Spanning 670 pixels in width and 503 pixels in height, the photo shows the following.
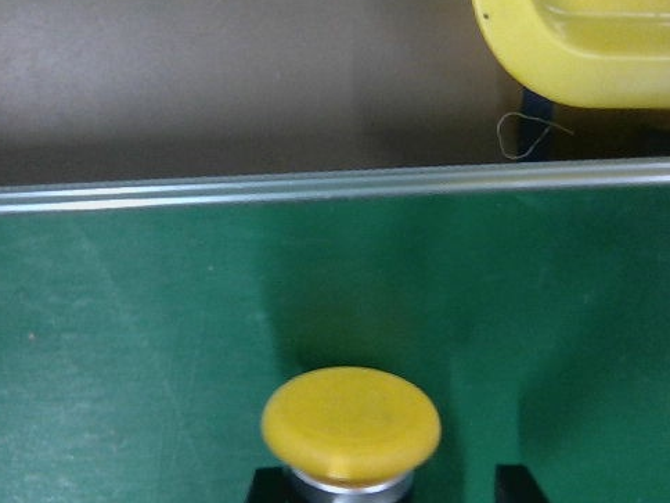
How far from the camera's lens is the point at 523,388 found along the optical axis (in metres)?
0.160

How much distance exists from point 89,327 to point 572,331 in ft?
0.380

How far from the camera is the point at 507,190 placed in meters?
0.145

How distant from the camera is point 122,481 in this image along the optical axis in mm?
166

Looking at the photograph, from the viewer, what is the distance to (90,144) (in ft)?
0.678

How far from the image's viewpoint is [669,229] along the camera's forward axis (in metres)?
0.148

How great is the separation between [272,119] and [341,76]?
0.026m

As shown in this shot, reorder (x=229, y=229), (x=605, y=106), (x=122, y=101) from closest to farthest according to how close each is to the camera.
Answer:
(x=229, y=229) < (x=605, y=106) < (x=122, y=101)

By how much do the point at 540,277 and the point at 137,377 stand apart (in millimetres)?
100

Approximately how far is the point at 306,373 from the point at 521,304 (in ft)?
0.179

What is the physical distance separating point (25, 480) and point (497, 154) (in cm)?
16.7

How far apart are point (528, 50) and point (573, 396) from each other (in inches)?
3.57

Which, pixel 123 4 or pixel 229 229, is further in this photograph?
pixel 123 4

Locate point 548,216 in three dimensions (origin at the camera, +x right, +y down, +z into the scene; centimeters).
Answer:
(4.9, -0.8, 14.6)

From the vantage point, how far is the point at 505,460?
16.6cm

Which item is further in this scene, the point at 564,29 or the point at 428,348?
the point at 564,29

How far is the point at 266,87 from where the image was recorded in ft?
0.665

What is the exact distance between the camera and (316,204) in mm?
144

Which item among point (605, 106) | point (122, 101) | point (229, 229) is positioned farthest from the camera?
point (122, 101)

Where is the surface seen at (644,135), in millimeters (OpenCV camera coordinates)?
(100, -37, 207)

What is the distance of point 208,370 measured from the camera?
156mm

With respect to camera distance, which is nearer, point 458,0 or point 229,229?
point 229,229

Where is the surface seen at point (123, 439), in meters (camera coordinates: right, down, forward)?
(-0.053, 0.048, 0.162)
